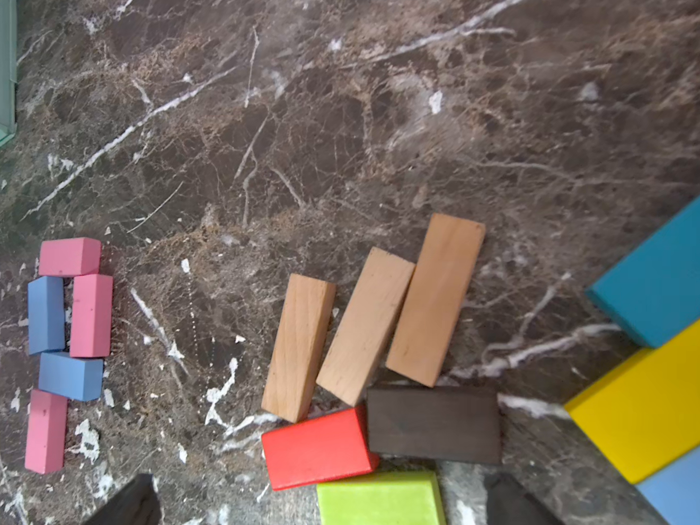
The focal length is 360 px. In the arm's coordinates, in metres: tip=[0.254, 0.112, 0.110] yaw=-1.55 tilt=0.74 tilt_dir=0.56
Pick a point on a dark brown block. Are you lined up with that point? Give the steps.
Dark brown block: pixel (434, 424)
Where the gripper would land if it went straight down: (398, 431)
Gap right in the image ≈ 0.017 m
Gap up in the image ≈ 0.005 m
Image right, in the arm's axes = (cos(yaw), sin(yaw)) = (cos(-1.55), sin(-1.55)) = (0.021, -1.000)
Image up, in the arm's axes = (-sin(yaw), cos(yaw)) = (1.000, 0.021)
Move = gap right × image right + gap up × image up = 0.017 × (0.021, -1.000) + 0.005 × (1.000, 0.021) = (0.005, -0.017) m
Target = tip + move = (0.254, 0.112) + (0.005, -0.017) = (0.259, 0.095) m
Distance to move = √(0.005² + (-0.017)²) = 0.018 m
Lined up (within 0.02 m)? 0.018 < 0.02, so yes
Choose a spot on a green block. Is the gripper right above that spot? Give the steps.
Green block: pixel (382, 515)
Where the gripper would land if it went straight down: (398, 431)
Gap right in the image ≈ -0.009 m
Gap up in the image ≈ -0.038 m
Image right, in the arm's axes = (cos(yaw), sin(yaw)) = (cos(-1.55), sin(-1.55)) = (0.021, -1.000)
Image up, in the arm's axes = (-sin(yaw), cos(yaw)) = (1.000, 0.021)
Move = gap right × image right + gap up × image up = -0.009 × (0.021, -1.000) + (-0.038) × (1.000, 0.021) = (-0.038, 0.008) m
Target = tip + move = (0.254, 0.112) + (-0.038, 0.008) = (0.216, 0.120) m
Distance to move = √((-0.038)² + 0.008²) = 0.039 m
Lined up (within 0.02 m)? 0.039 ≥ 0.02, so no
